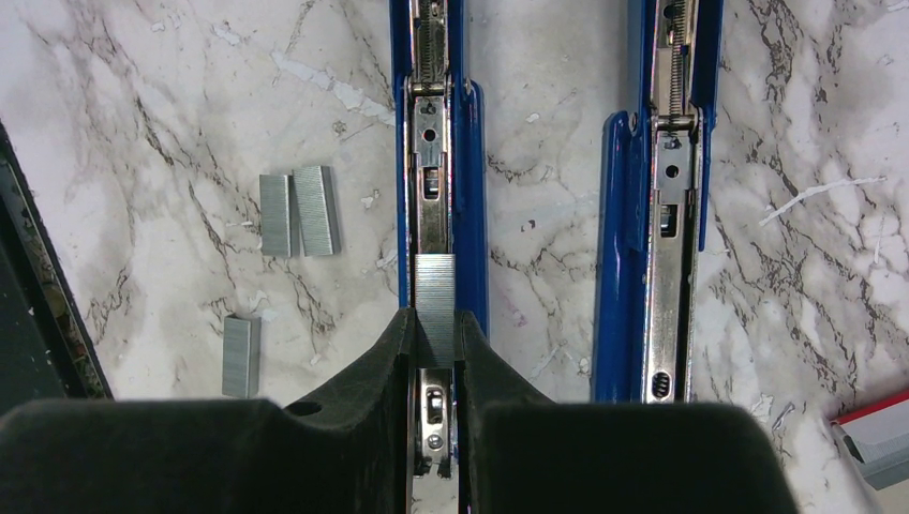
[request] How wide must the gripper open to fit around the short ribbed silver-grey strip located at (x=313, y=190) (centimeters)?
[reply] 1.4 centimeters
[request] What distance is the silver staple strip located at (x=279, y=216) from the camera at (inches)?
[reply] 7.3 inches
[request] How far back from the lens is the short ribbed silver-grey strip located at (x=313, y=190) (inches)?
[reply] 7.2 inches
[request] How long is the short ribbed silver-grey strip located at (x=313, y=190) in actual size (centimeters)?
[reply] 3.5 centimeters
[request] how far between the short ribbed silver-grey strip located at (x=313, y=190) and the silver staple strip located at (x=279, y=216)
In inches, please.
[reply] 0.7 inches
